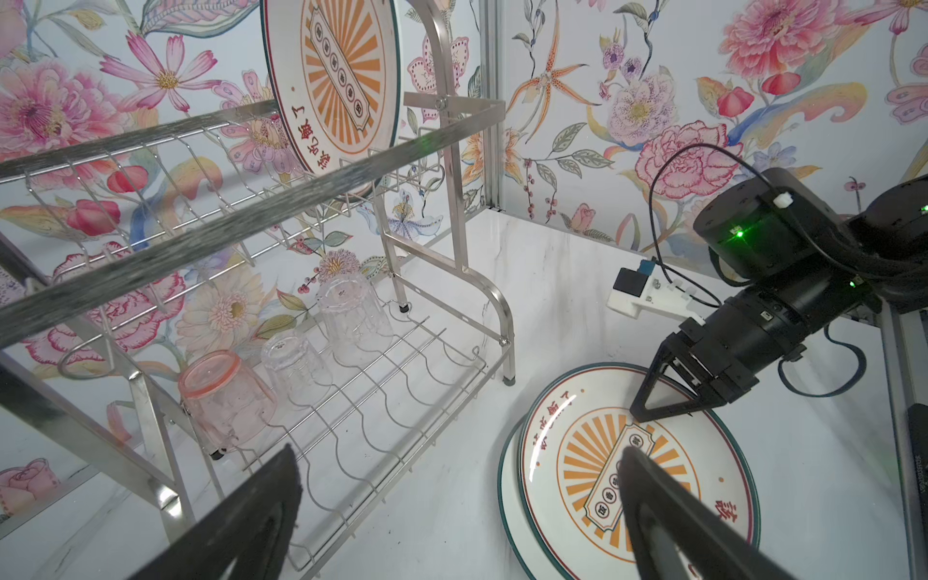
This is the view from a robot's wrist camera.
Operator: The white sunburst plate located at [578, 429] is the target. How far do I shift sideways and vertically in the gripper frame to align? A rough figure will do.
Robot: right by 136 mm, down by 213 mm
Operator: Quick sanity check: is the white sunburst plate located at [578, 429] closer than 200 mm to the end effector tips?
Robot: no
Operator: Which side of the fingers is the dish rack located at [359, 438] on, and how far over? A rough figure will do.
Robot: left by 122 mm
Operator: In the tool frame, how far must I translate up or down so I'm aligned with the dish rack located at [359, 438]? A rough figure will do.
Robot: down by 259 mm
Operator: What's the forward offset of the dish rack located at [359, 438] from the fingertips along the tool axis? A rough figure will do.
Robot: 224 mm
